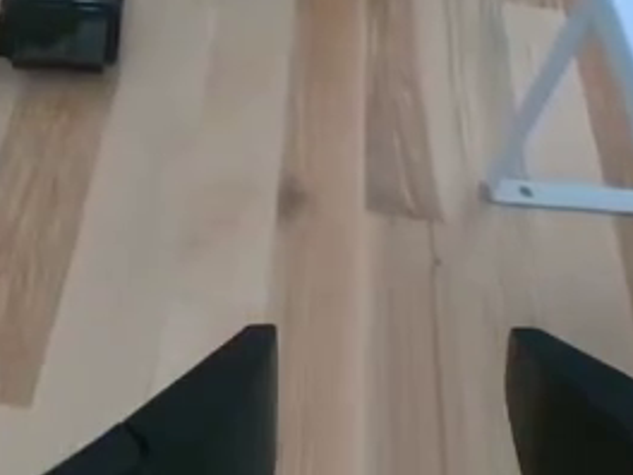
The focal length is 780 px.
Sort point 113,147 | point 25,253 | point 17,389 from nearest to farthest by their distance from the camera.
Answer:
point 17,389
point 25,253
point 113,147

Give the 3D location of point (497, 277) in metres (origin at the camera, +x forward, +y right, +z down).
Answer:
(0.371, 0.087, 0.019)

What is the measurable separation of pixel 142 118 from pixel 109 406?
6.02 inches

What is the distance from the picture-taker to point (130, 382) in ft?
1.027

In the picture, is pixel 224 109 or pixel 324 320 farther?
pixel 224 109

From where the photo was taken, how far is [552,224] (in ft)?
1.297

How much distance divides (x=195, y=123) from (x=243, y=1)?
0.102 meters

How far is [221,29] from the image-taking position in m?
0.439

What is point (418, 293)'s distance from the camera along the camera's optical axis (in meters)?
0.359

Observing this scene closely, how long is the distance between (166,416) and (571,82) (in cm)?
43.1

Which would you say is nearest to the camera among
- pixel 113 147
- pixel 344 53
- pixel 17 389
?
pixel 17 389

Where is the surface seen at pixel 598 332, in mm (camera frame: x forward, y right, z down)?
(362, 132, 44)

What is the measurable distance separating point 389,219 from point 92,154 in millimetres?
147

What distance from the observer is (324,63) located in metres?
0.437

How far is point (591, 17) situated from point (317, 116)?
0.504ft

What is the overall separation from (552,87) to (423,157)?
0.089 m

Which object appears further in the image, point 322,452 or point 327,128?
point 327,128

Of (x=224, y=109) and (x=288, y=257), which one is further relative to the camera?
(x=224, y=109)

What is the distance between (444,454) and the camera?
317 mm

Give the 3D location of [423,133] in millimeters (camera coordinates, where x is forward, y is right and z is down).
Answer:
(418, 58, -56)

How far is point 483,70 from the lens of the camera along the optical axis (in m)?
0.455

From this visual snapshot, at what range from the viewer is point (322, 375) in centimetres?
32.8

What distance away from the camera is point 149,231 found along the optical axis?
35.5 cm
